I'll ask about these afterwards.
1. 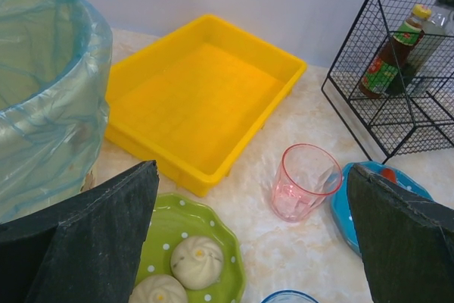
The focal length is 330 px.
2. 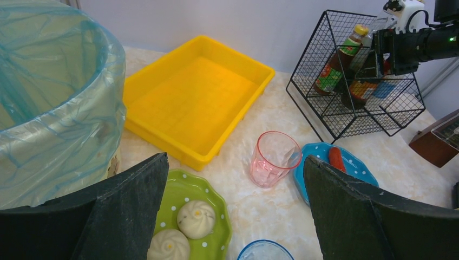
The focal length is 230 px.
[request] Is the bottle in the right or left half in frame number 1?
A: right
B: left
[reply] A: right
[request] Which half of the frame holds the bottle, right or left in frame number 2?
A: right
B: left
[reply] A: right
